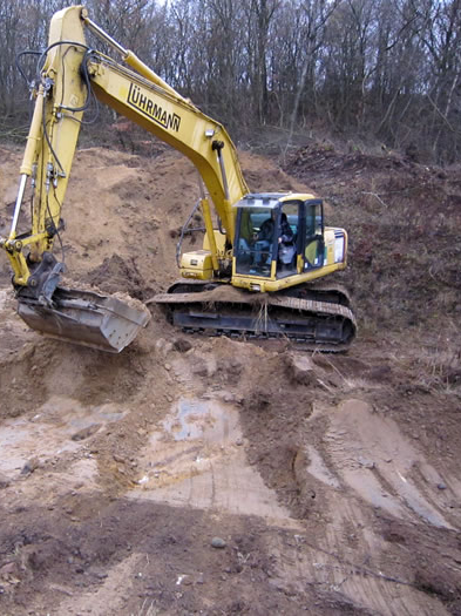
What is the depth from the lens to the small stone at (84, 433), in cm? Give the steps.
Edge pixels: (71, 439), (102, 424)
Real span parallel to the image plane: about 35.2 cm
Span in the image = sqrt((102 - 71)^2 + (439 - 424)^2) = 34 px
Focal length: about 610 px
Depth = focal length * real span / span in the image = 610 * 35.2 / 34 = 631.5 cm
